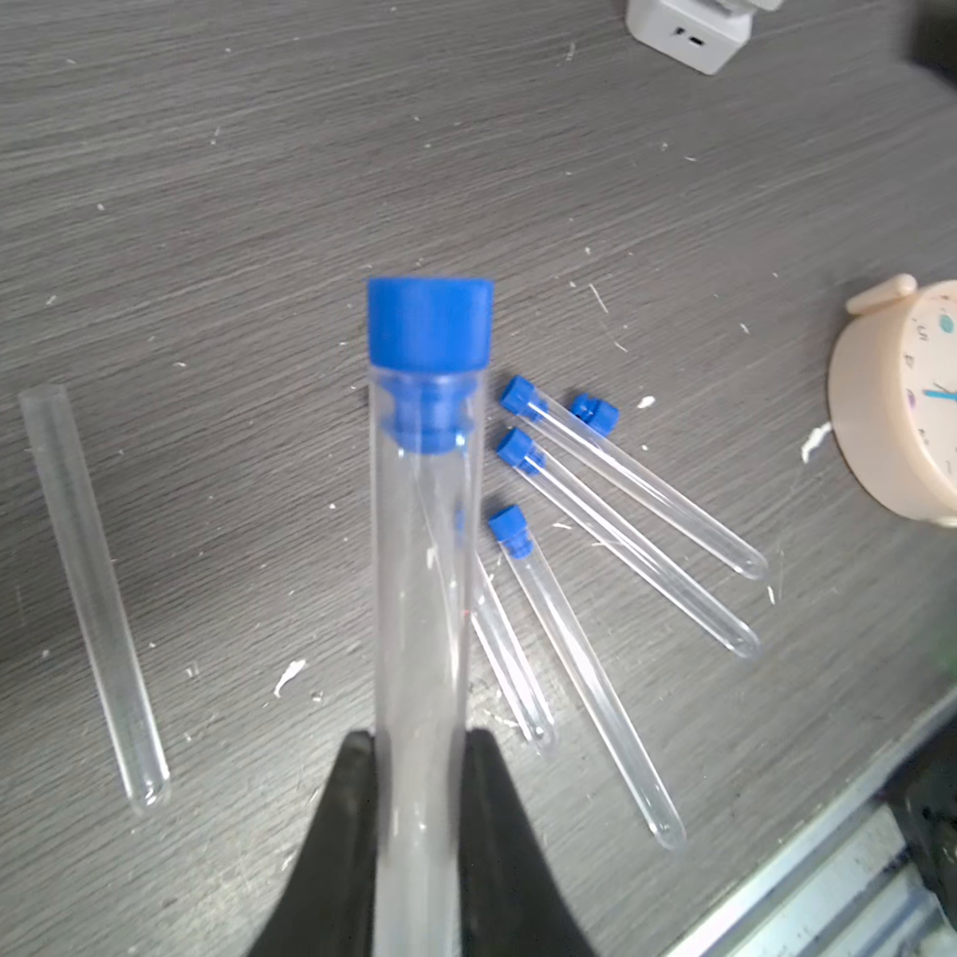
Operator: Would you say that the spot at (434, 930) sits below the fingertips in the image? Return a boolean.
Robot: True.
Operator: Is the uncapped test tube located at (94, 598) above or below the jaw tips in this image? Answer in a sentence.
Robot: In the image, the uncapped test tube located at (94, 598) is above the jaw tips.
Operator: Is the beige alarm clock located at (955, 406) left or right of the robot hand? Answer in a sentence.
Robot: With respect to the fingers, the beige alarm clock located at (955, 406) is located on the right.
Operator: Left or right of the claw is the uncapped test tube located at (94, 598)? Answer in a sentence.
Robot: Measured against the claw, the uncapped test tube located at (94, 598) lies left.
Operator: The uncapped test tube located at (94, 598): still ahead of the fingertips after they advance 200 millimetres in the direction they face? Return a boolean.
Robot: false
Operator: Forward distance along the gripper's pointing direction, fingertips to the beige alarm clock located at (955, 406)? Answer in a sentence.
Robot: Measured along the approach axis, the fingertips are short of the beige alarm clock located at (955, 406) by 210 millimetres.
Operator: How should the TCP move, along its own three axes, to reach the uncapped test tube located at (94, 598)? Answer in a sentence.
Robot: It's 115 millimetres to the left, 44 millimetres down and 94 millimetres forward.
